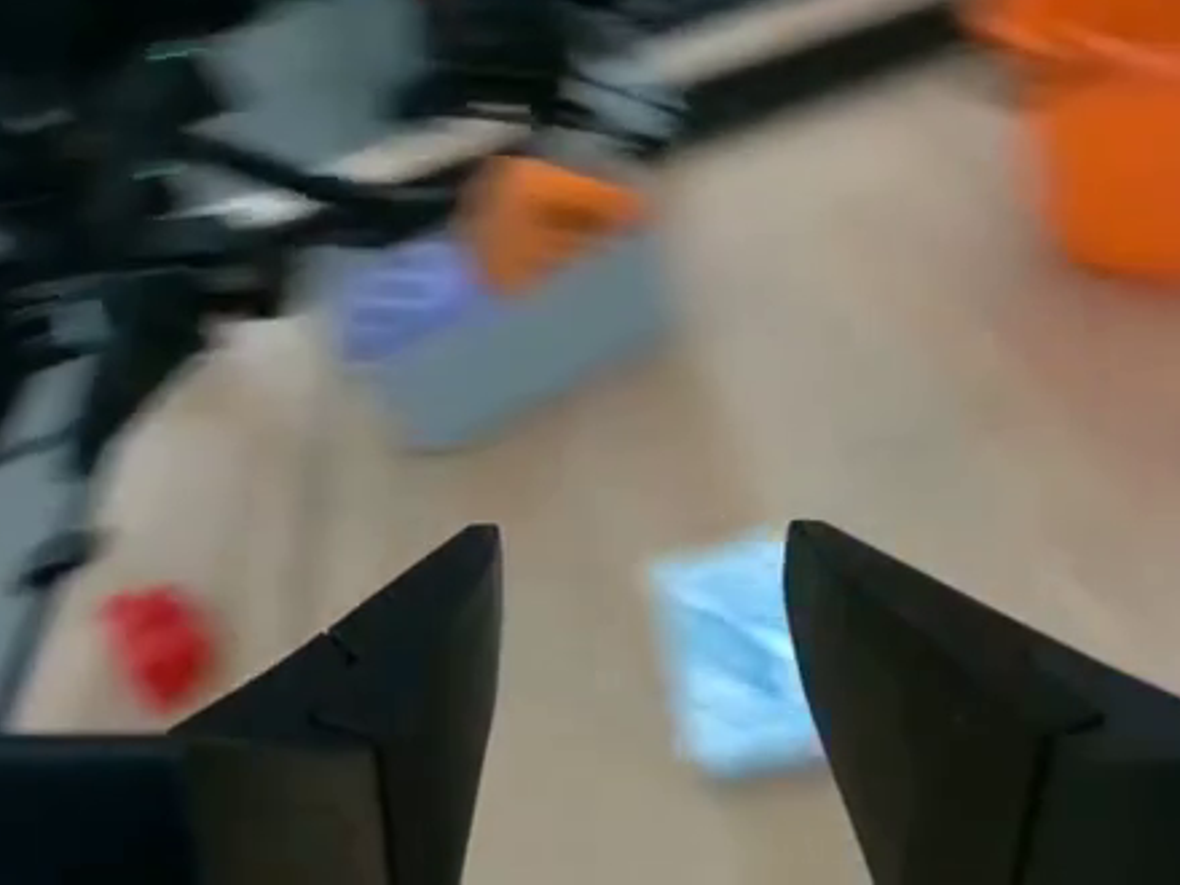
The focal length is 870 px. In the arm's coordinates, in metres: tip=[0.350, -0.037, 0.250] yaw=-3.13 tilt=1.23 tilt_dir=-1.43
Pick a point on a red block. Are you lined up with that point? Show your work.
Red block: at (156, 626)
Going straight down, the gripper lands: below the picture
Error right in the picture ≈ -0.303 m
Error up in the picture ≈ 0.192 m
Picture right, in the arm's axes = (cos(yaw), sin(yaw)) = (cos(-3.13), sin(-3.13)) = (-1.000, -0.012)
Picture up, in the arm's axes = (-sin(yaw), cos(yaw)) = (0.012, -1.000)
Move = error right × picture right + error up × picture up = -0.303 × (-1.000, -0.012) + 0.192 × (0.012, -1.000) = (0.305, -0.188) m
Goal = tip + move = (0.350, -0.037) + (0.305, -0.188) = (0.655, -0.225) m
Distance to move = √(0.305² + (-0.188)²) = 0.358 m
Lined up (within 0.02 m)? 0.358 ≥ 0.02, so no
